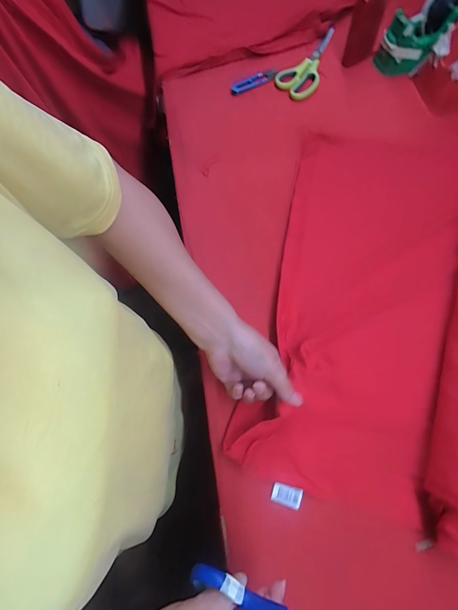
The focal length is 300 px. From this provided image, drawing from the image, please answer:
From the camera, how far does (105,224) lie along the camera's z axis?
0.923 feet

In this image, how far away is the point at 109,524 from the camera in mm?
199

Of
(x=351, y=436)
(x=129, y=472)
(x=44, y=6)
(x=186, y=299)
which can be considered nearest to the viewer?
(x=129, y=472)

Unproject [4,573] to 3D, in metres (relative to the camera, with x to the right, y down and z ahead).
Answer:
(-0.105, 0.126, 0.139)

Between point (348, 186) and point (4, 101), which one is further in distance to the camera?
point (348, 186)

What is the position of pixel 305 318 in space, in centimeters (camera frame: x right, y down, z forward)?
(10.3, 1.8, 40.1)

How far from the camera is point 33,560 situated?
0.488 feet

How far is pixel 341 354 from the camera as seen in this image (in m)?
0.39

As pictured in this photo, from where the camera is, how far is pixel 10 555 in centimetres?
14.2

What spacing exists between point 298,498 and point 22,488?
0.30 metres

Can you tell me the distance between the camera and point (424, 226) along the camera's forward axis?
0.42m

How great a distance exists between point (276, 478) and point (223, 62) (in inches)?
28.10

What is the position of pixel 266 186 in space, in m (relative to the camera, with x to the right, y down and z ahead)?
(0.063, -0.197, 0.494)

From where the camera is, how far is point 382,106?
49.8 cm

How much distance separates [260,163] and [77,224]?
14.14 inches

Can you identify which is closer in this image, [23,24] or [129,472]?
[129,472]

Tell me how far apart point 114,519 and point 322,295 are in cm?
34.0

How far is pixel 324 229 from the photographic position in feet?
1.45

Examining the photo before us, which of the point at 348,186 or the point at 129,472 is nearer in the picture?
the point at 129,472

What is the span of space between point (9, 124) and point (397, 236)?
0.45 metres

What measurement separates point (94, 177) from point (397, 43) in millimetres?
545

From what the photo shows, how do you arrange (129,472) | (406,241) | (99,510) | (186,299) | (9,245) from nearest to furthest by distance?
1. (9,245)
2. (99,510)
3. (129,472)
4. (186,299)
5. (406,241)

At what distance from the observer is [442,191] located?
0.44 meters
